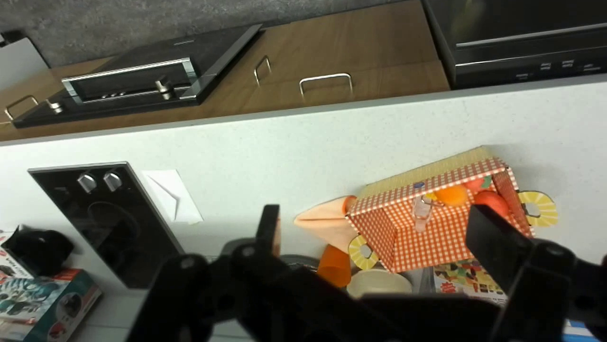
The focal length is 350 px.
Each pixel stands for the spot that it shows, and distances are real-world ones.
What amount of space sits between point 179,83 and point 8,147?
0.435 metres

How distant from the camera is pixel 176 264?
10.7cm

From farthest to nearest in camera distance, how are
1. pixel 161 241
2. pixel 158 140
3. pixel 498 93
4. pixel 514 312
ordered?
pixel 161 241, pixel 158 140, pixel 498 93, pixel 514 312

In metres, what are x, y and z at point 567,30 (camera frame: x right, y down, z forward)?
(0.428, -0.230, 0.567)

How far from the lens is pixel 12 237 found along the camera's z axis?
3.460ft

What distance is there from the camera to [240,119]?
0.674 m

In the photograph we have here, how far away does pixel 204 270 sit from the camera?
107 mm

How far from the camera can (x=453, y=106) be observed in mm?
555

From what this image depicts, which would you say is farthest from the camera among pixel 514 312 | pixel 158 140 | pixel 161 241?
pixel 161 241

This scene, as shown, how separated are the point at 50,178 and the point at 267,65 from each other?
623 millimetres

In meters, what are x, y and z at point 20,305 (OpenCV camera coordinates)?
(-0.873, 0.409, 1.069)

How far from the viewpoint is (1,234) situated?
43.29 inches

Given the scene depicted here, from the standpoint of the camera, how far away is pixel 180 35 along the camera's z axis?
58.63 inches

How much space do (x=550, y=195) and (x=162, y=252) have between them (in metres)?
0.943

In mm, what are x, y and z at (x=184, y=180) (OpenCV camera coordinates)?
(-276, 19, 799)

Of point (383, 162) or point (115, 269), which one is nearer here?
point (383, 162)

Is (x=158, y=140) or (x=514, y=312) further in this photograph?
(x=158, y=140)

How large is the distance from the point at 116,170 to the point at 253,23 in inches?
32.90

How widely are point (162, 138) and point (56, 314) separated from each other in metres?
0.749

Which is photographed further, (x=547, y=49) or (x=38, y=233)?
(x=38, y=233)

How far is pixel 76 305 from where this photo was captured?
3.667ft

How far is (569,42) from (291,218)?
0.601m

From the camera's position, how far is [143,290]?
115.4 centimetres
